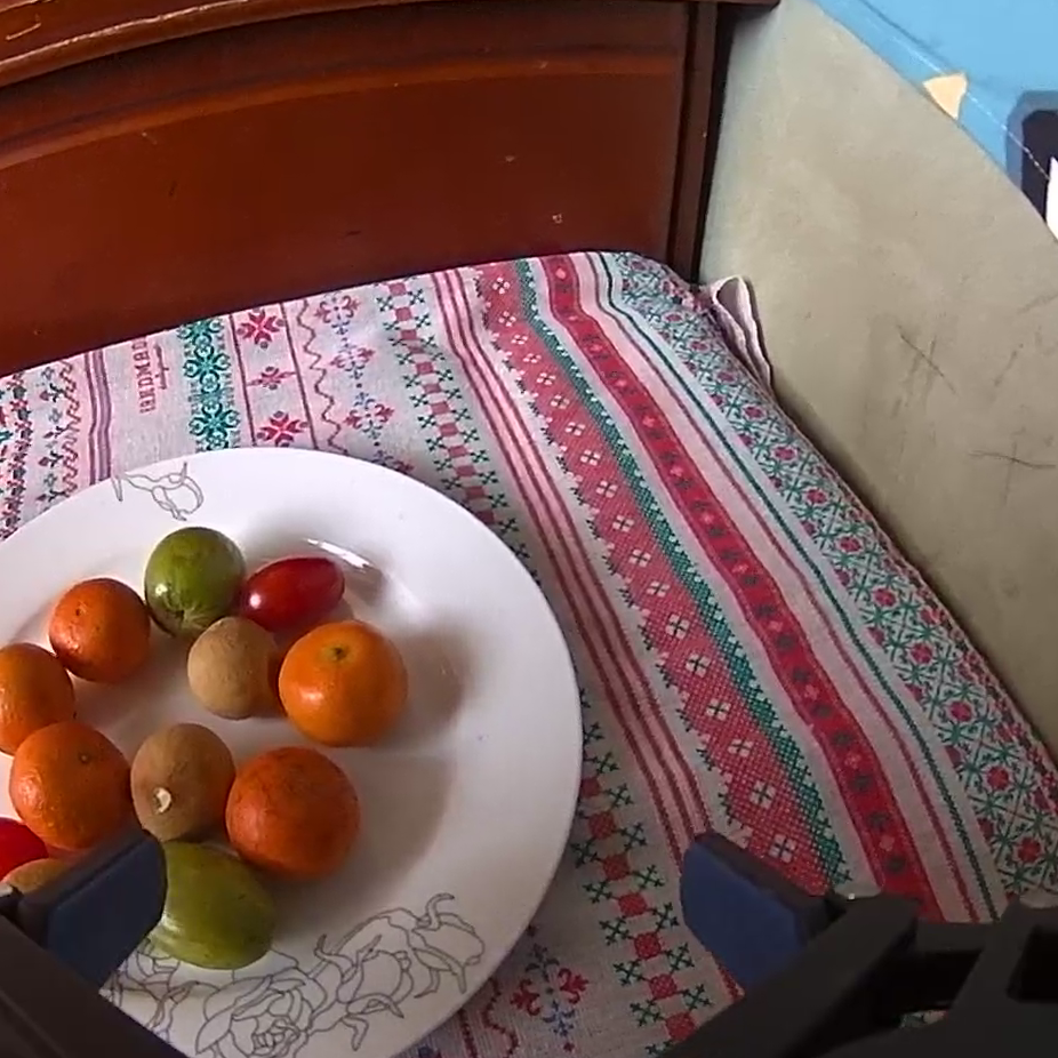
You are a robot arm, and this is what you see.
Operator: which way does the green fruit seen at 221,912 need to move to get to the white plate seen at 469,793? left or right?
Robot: right
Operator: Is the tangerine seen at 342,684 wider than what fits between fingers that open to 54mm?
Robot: no
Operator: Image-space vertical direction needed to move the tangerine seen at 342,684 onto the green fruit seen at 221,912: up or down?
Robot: down
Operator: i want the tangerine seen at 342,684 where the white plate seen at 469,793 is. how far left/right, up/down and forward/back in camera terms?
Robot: right: 31mm; down: 27mm; forward: 1mm
